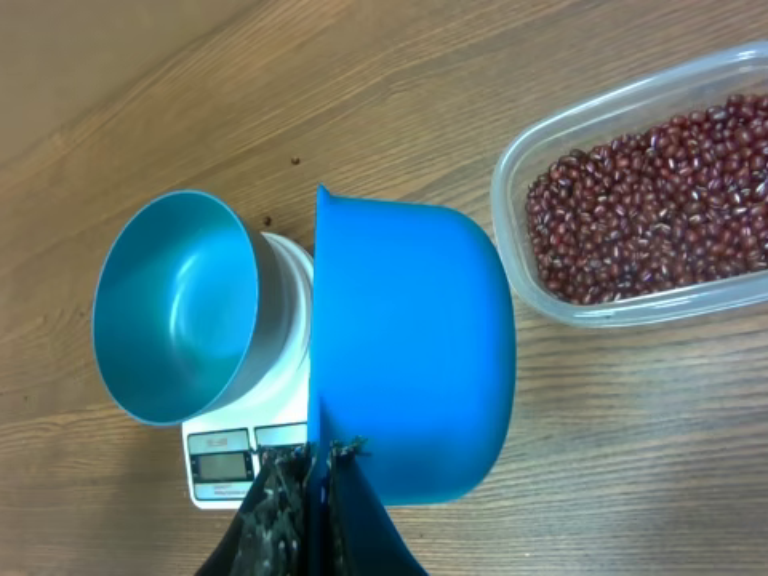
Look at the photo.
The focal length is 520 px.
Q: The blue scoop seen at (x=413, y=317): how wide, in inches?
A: Best guess: 1.6 in.
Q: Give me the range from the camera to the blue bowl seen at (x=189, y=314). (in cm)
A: It's 43.8 cm away.
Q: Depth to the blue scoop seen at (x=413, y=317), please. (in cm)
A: 10.3 cm from the camera.
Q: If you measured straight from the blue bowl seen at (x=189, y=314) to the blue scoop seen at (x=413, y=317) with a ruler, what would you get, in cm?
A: I'd say 36.0 cm.
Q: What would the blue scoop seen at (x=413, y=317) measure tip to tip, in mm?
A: Maybe 65 mm.
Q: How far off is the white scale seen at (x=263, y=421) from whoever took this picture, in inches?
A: 15.9 in, roughly.
